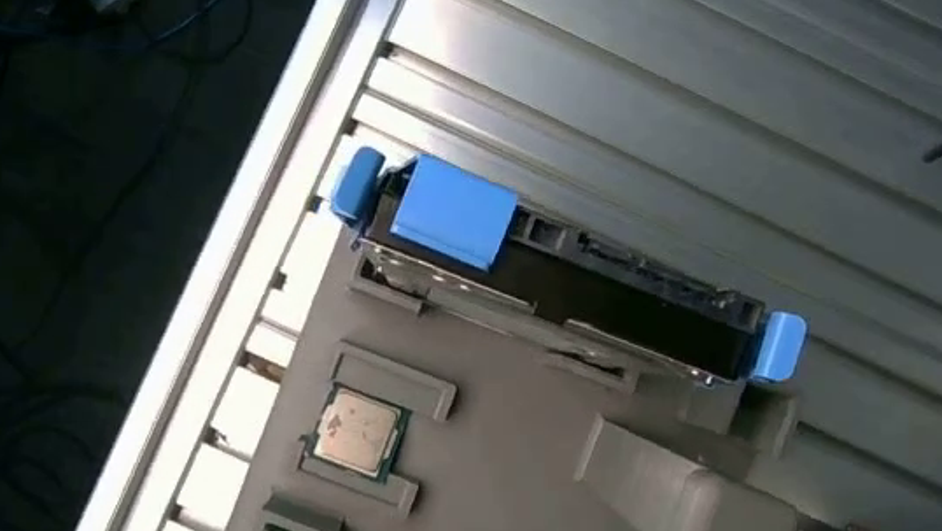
is the processor chip over 0.6in wide
Answer: Yes
